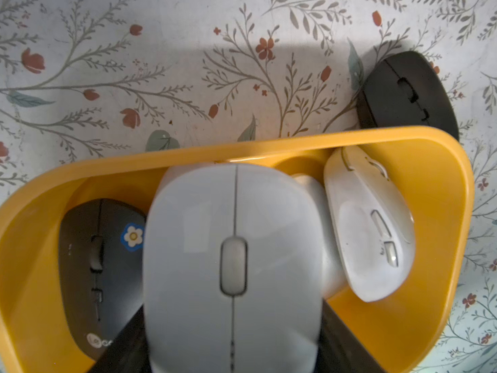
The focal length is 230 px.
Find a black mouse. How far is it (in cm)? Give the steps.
Location: (402, 96)
Endpoints: (363, 86), (448, 97)
Size in the image = sqrt((448 - 363)^2 + (97 - 86)^2) = 86 px
Physical size: about 5.9 cm
Depth = focal length * physical size / size in the image = 230 * 5.9 / 86 = 15.8 cm
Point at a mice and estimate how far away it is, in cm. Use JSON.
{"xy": [372, 220], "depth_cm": 12.3}
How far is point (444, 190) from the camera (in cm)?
13.5
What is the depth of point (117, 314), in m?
0.113
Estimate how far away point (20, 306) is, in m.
0.098
